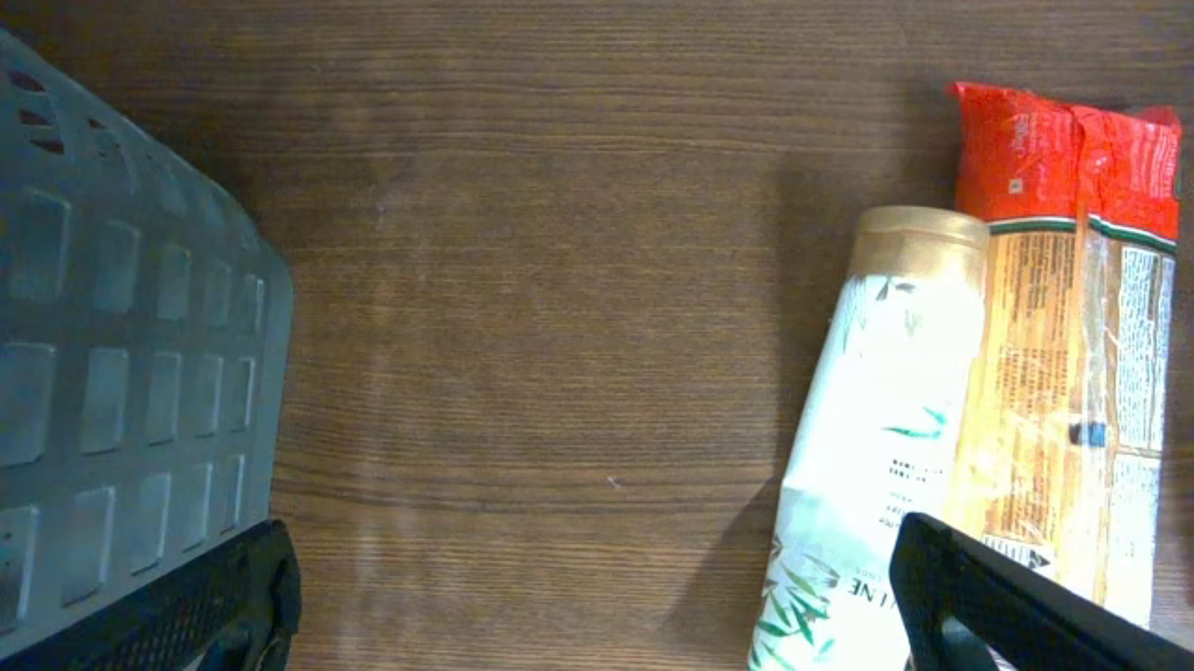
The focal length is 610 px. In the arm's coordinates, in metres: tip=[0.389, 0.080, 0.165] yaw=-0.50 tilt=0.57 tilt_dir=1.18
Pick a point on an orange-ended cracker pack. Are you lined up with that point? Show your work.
Orange-ended cracker pack: at (1068, 170)
Going straight down, the gripper lands at: (621, 457)
Error right in the image ≈ 0.170 m
Error up in the image ≈ 0.114 m
Image right, in the arm's axes = (cos(yaw), sin(yaw)) = (cos(-0.50), sin(-0.50)) = (0.878, -0.479)
Image up, in the arm's axes = (-sin(yaw), cos(yaw)) = (0.479, 0.878)
Move = error right * image right + error up * image up = 0.170 * (0.878, -0.479) + 0.114 * (0.479, 0.878) = (0.204, 0.019) m
Target = tip + move = (0.389, 0.080) + (0.204, 0.019) = (0.593, 0.099) m
Length of the move = sqrt(0.204^2 + 0.019^2) = 0.205 m
Lined up (within 0.02 m)? 0.205 >= 0.02, so no
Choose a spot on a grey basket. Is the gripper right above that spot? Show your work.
Grey basket: at (146, 291)
Going straight down, the gripper lands at: (621, 457)
Error right in the image ≈ -0.131 m
Error up in the image ≈ 0.053 m
Image right, in the arm's axes = (cos(yaw), sin(yaw)) = (cos(-0.50), sin(-0.50)) = (0.878, -0.479)
Image up, in the arm's axes = (-sin(yaw), cos(yaw)) = (0.479, 0.878)
Move = error right * image right + error up * image up = -0.131 * (0.878, -0.479) + 0.053 * (0.479, 0.878) = (-0.090, 0.109) m
Target = tip + move = (0.389, 0.080) + (-0.090, 0.109) = (0.299, 0.189) m
Length of the move = sqrt((-0.090)^2 + 0.109^2) = 0.141 m
Lined up (within 0.02 m)? 0.141 >= 0.02, so no
